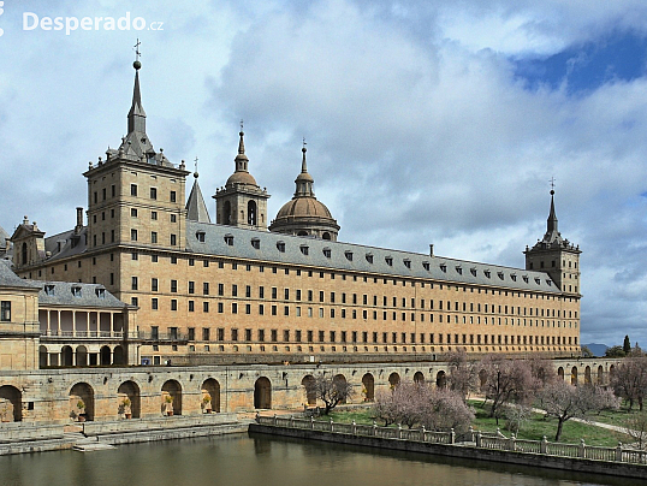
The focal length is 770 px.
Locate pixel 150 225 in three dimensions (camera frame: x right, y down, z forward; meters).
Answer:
(-16.17, -1.63, 72.42)

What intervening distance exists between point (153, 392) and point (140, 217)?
63.7 feet

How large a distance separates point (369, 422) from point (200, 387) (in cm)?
1383

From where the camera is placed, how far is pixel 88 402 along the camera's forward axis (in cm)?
5590

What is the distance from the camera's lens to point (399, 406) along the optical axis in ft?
186

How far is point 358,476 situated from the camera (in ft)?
136

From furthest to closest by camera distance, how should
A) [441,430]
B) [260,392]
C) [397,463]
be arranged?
[260,392], [441,430], [397,463]

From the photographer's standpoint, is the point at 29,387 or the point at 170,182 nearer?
the point at 29,387

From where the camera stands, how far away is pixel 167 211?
7393cm

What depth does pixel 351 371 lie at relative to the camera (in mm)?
73367

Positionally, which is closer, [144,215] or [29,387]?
[29,387]

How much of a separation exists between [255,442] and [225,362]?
1757 centimetres

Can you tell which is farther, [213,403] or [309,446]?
[213,403]

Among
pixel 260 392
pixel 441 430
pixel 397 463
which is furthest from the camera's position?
pixel 260 392

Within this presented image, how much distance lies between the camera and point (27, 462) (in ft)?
146

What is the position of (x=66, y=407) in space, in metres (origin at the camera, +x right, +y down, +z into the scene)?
(-17.85, 11.41, 53.65)

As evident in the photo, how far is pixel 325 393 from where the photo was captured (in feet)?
211

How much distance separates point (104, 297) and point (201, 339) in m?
11.5

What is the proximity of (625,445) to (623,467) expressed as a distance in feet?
41.2

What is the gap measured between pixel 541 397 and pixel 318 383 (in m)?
20.5

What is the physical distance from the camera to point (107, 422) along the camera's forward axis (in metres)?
52.5

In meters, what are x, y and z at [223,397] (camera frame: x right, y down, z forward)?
(-8.16, 12.55, 62.72)

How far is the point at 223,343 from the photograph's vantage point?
76861mm
